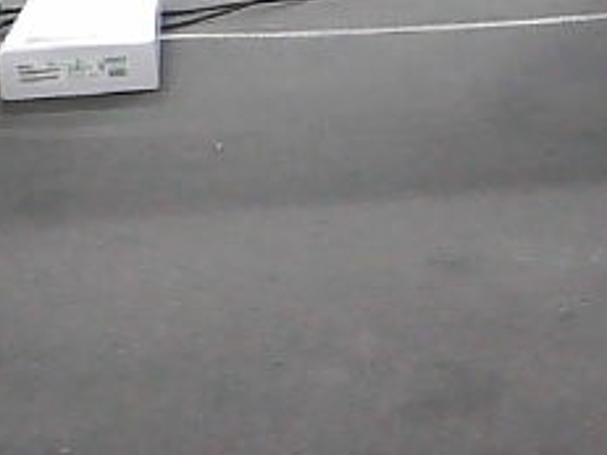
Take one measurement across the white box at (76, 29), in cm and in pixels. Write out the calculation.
Real span: about 14.0 cm
Edge pixels: (11, 33), (158, 25)
Span in pixels = sqrt((158 - 11)^2 + (33 - 25)^2) = 147 px
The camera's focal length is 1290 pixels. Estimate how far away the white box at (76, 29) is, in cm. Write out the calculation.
Depth = focal length * real span / span in pixels = 1290 * 14.0 / 147 = 122.9 cm
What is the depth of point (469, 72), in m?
1.250
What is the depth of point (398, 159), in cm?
96.7
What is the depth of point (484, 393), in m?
0.592
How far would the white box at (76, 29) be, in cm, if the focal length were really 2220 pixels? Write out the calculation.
Depth = focal length * real span / span in pixels = 2220 * 14.0 / 147 = 211.4 cm
